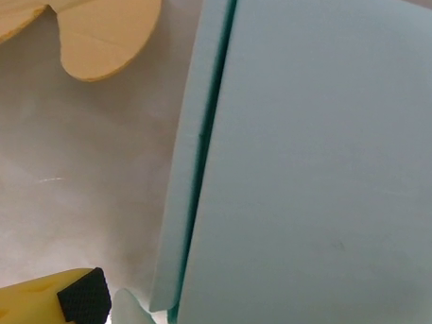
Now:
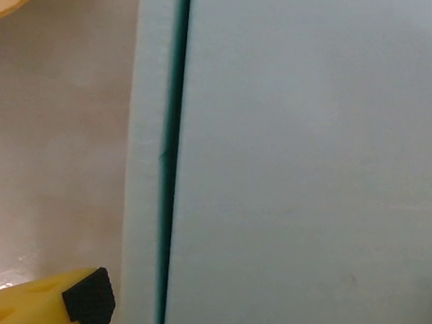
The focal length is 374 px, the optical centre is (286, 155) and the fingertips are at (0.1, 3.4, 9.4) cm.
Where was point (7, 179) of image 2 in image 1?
[103, 188]
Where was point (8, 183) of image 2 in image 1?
[104, 191]
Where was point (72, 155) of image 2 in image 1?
[150, 169]
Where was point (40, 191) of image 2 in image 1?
[126, 196]
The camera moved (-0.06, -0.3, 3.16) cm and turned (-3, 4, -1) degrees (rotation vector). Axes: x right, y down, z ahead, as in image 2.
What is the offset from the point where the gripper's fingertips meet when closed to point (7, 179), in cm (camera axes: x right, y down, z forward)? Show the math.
Match in image 1: (103, 188)
Lens distortion: small
Corrected for the turn = (103, 188) rotated by (3, -4, 1) degrees = (70, 166)
Disparity in x = 70 - 7 = 63 px
Pixels from centre = 70 - 286 = -216 px
Depth = (focal length · move right - pixels from centre · move ahead) / disparity = (374 · (-0.06) - (-216) · 3.16) / 63 = (-22.44 - (-682.56)) / 63 = 660.12 / 63 = 10.5 cm
Right of the camera ≈ -8.0 cm
Down from the camera ≈ 0.7 cm
Offset = (right, down, depth) - fingertips = (-8.0, 0.7, 10.5) - (0.1, 3.4, 9.4) = (-8.1, -2.7, 1.1) cm
Between the fingers? no
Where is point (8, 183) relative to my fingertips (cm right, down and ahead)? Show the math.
Match in image 1: (104, 191)
Lens distortion: small
Corrected for the turn = (104, 191) rotated by (3, -4, 1) degrees = (71, 169)
Disparity in x = 71 - 8 = 63 px
Pixels from centre = 71 - 286 = -215 px
Depth = (focal length · move right - pixels from centre · move ahead) / disparity = (374 · (-0.06) - (-215) · 3.16) / 63 = (-22.44 - (-679.4)) / 63 = 656.96 / 63 = 10.4 cm
Right of the camera ≈ -7.9 cm
Down from the camera ≈ 0.8 cm
Offset = (right, down, depth) - fingertips = (-7.9, 0.8, 10.4) - (0.1, 3.4, 9.4) = (-8.0, -2.6, 1.0) cm
Between the fingers? no
